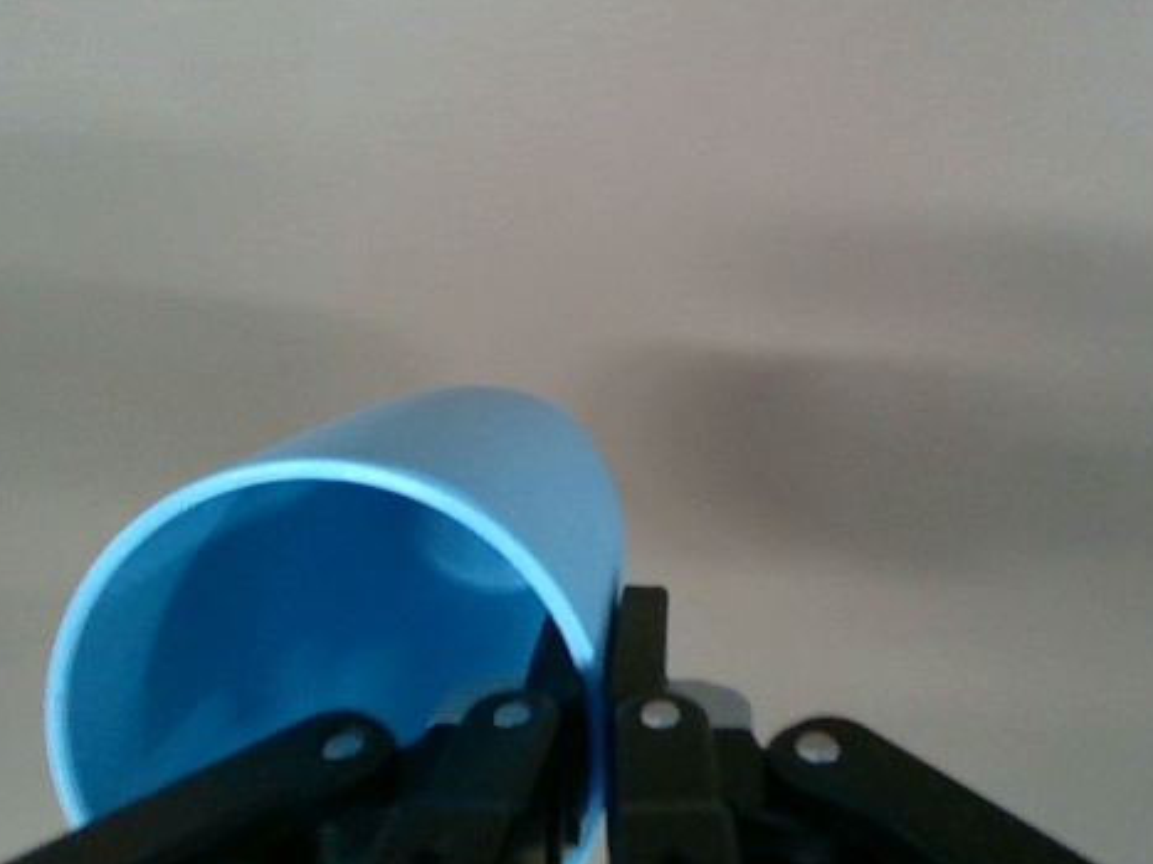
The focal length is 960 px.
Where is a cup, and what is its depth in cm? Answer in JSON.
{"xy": [378, 566], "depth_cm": 20.4}
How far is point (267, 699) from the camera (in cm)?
16.8
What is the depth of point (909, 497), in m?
0.355
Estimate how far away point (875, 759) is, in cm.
10.7
